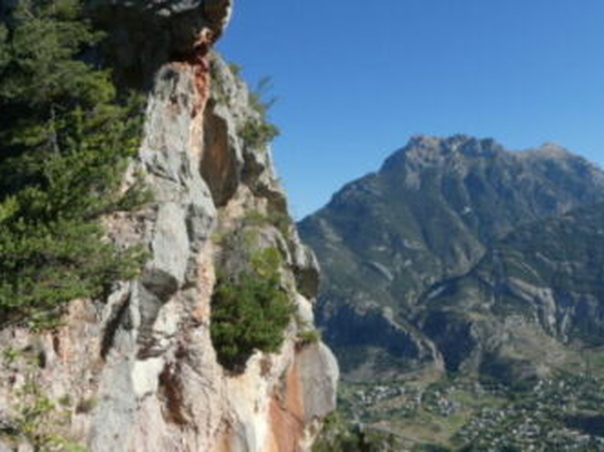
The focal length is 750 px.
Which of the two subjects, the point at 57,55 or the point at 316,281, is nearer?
the point at 57,55

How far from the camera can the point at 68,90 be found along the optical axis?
23.8 meters

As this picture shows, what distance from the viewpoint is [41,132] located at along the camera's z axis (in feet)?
73.0

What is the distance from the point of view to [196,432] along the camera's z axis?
22.8m

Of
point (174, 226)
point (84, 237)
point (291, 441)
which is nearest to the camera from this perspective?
point (84, 237)

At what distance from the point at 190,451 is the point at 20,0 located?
16.4 metres

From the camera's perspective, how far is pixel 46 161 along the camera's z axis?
2065 centimetres

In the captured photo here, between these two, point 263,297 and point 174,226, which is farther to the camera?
point 263,297

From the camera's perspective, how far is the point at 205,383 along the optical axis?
23.6 meters

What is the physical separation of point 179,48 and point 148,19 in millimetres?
1603

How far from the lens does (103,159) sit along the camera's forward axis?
21.0m

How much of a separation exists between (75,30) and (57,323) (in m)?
13.1

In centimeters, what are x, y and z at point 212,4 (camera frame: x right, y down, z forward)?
(-357, -841, 2827)

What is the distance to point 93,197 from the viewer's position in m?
19.9

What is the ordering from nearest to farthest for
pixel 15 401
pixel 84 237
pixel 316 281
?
1. pixel 15 401
2. pixel 84 237
3. pixel 316 281

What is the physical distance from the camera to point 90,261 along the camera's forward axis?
1770 cm

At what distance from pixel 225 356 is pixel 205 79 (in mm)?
10947

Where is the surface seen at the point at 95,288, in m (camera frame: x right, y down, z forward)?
(-5.08, 1.52, 17.69)

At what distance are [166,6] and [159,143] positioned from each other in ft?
19.4

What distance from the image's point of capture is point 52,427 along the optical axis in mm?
13397

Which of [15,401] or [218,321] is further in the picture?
[218,321]

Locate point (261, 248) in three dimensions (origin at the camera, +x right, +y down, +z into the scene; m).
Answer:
(-1.95, 0.98, 32.44)

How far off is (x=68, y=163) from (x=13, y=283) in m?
5.06
